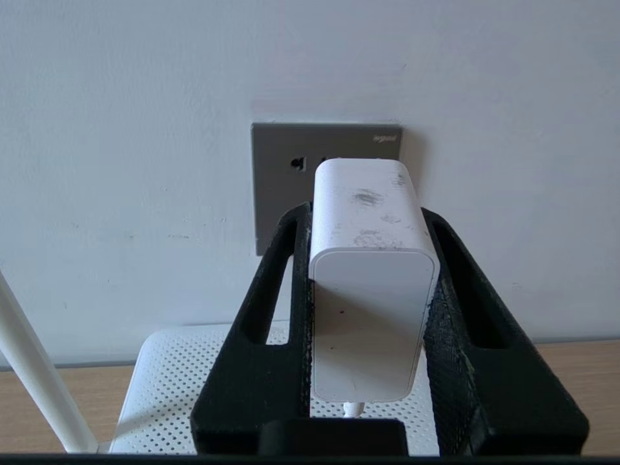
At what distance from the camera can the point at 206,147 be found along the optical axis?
0.249m

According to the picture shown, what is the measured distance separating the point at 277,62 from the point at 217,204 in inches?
3.71

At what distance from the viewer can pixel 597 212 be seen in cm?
29.5

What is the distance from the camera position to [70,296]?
0.299m

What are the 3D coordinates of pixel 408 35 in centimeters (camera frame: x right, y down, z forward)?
(5.4, -10.7, 22.4)

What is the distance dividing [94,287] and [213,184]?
119 mm

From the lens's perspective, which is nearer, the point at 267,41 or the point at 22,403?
the point at 267,41

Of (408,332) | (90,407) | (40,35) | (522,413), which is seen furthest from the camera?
(90,407)

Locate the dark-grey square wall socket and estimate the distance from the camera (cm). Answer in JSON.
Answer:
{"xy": [283, 180], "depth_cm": 25.5}

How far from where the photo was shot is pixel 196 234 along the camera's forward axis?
0.280 metres

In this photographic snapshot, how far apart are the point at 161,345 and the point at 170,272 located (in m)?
0.062

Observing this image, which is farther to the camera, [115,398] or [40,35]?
[115,398]

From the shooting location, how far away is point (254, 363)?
0.261 feet

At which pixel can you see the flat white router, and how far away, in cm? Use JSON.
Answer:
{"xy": [172, 388], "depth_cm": 29.1}

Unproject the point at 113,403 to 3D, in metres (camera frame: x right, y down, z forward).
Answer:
(-0.135, 0.118, 0.291)

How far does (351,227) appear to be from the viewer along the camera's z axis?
0.339 feet

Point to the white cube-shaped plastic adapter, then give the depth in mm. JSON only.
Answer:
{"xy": [372, 284], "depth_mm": 101}

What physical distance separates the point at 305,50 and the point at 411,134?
79 millimetres

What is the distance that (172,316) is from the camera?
0.314 metres

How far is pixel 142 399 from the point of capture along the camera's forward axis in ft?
0.933
